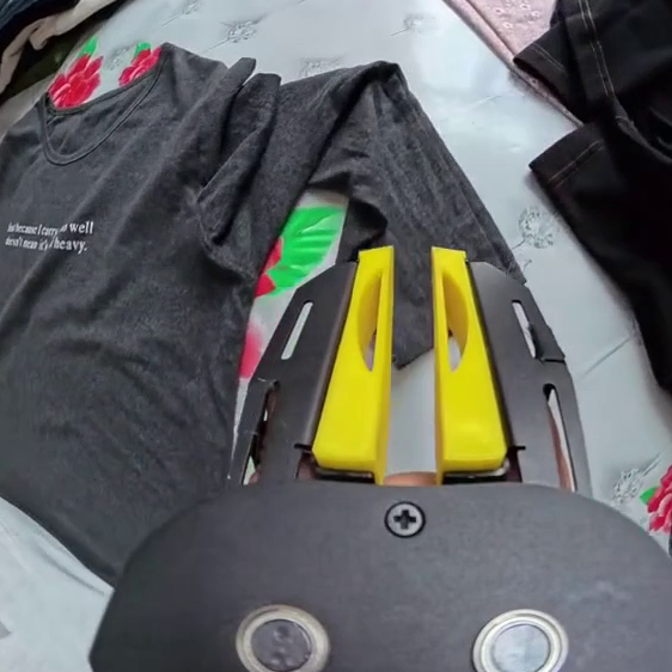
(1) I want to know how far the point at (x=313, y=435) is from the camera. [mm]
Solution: Approximately 70 mm.
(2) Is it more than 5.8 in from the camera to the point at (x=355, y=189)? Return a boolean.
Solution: true
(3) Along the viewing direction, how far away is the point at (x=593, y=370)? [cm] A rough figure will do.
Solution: Its depth is about 20 cm.
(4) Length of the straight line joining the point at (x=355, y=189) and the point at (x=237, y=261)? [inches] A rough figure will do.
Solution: They're about 4 in apart.
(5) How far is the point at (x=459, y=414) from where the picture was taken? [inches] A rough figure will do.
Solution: Close to 3 in.
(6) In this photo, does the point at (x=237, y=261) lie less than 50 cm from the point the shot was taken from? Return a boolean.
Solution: true
